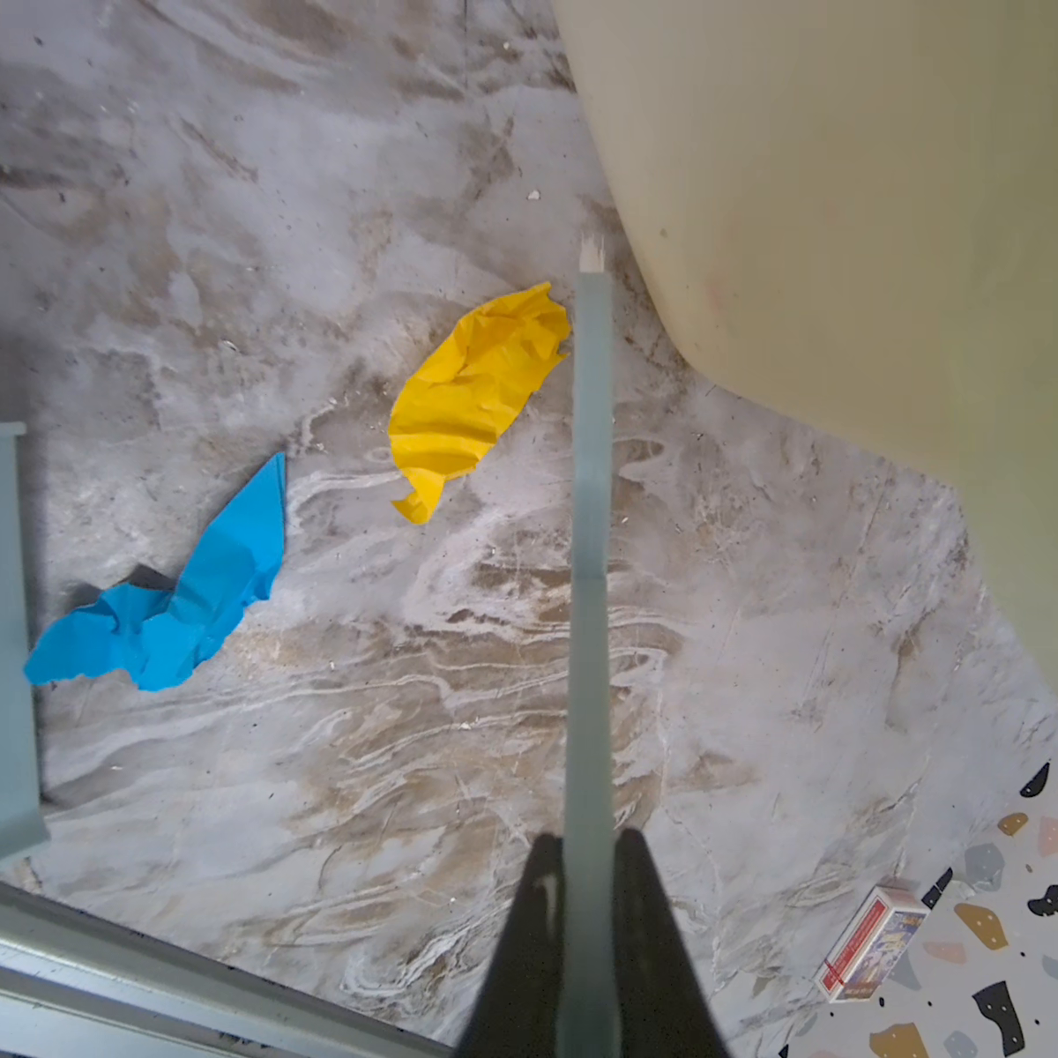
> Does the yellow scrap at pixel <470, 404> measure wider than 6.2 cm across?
nope
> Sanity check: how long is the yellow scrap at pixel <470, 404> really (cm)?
Somewhere around 7.3 cm.
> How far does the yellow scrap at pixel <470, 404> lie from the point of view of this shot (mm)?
Its depth is about 195 mm.
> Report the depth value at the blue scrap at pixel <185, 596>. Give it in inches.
About 7.1 in from the camera.
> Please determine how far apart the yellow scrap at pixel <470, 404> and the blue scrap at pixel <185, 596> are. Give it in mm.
approx 103 mm
